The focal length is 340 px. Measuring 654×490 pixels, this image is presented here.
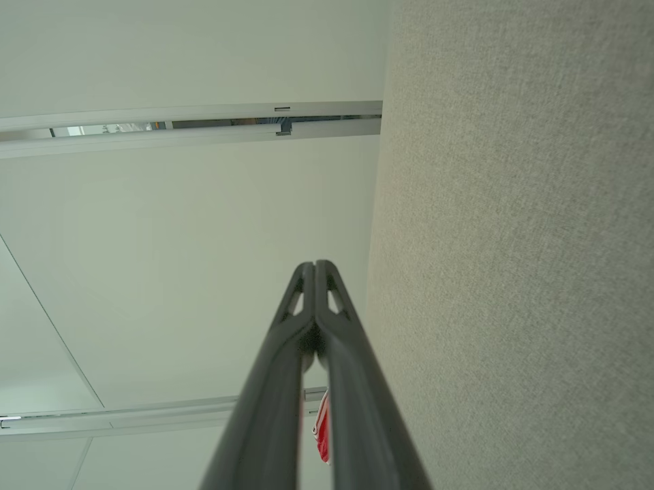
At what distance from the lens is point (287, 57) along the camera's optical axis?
0.700m

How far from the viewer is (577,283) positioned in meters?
0.168

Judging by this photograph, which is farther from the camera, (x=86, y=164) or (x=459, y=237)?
(x=86, y=164)

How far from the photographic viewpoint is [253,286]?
3.260 ft

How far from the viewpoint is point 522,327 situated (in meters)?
0.205

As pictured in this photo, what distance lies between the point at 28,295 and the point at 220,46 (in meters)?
0.806

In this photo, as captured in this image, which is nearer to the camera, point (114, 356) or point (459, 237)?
point (459, 237)

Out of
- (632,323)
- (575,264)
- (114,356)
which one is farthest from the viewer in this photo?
(114,356)

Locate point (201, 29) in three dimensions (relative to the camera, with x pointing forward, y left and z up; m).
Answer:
(0.650, 0.252, 0.434)

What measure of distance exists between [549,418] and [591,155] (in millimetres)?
141

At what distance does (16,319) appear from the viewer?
853 mm

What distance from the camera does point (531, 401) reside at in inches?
7.98

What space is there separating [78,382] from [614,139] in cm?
135.1

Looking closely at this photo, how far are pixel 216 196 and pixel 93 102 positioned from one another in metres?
0.325

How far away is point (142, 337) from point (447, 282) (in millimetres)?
1024

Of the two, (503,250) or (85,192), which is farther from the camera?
(85,192)

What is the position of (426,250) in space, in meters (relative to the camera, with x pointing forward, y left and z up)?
(0.327, -0.094, -0.006)

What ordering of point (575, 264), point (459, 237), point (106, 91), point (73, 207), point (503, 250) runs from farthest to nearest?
point (73, 207)
point (106, 91)
point (459, 237)
point (503, 250)
point (575, 264)

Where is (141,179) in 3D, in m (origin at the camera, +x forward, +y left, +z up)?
(0.752, 0.432, 0.153)

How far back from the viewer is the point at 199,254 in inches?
35.67

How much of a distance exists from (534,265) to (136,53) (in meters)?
0.794

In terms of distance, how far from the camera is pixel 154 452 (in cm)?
106.1

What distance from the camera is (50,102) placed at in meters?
0.654
